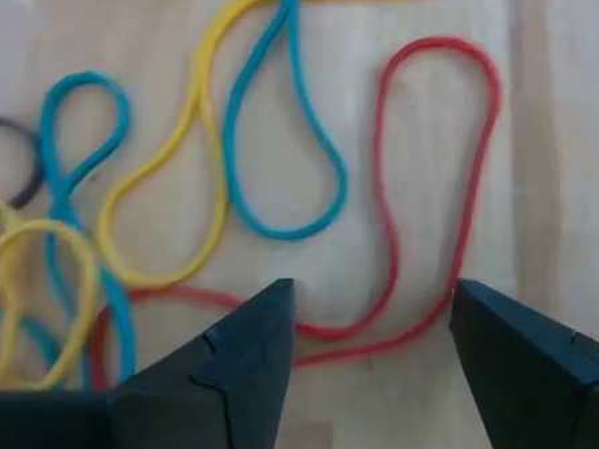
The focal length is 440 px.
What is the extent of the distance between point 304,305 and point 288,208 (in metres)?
0.02

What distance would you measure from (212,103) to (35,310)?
7.0 centimetres

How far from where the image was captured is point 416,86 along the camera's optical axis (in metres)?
0.11

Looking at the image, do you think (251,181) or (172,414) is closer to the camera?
(172,414)

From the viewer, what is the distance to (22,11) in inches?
5.17

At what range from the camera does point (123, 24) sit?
0.413ft

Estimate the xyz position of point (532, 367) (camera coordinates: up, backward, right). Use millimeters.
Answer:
(-24, -69, 39)

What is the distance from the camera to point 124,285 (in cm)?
11.4

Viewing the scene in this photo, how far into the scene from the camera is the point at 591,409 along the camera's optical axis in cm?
5.6

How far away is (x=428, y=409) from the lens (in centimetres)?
10.0

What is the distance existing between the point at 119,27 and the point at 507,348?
0.13 meters

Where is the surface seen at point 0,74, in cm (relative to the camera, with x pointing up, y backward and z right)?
(4.1, -13.0, -8.2)

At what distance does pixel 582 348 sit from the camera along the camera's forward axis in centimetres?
6.6

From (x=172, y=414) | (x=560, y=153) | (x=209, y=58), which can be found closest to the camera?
(x=172, y=414)

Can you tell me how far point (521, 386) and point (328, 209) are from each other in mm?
57

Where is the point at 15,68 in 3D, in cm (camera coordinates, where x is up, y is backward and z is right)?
(4.3, -12.9, -7.8)

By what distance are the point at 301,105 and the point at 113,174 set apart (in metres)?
0.05

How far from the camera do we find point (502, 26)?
105 millimetres

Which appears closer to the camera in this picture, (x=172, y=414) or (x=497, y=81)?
(x=172, y=414)

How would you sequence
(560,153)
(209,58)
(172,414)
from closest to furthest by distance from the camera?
1. (172,414)
2. (560,153)
3. (209,58)

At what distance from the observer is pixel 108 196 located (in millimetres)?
117

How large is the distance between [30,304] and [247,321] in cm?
7.0
